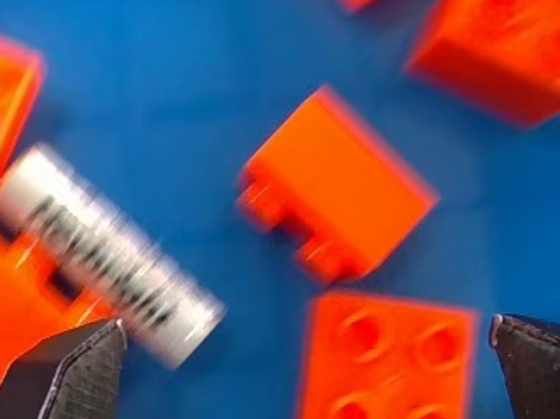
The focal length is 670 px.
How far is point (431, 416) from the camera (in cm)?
12.7
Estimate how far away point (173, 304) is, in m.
0.122
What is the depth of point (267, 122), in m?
0.137
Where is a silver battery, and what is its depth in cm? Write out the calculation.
Location: (104, 253)
Edges: (8, 169), (200, 341)
Span in the image = √((200 - 8)² + (341 - 169)²) = 258 px
True span ≈ 4.6 cm
Depth = focal length × true span / span in the image = 670 × 4.6 / 258 = 11.9 cm
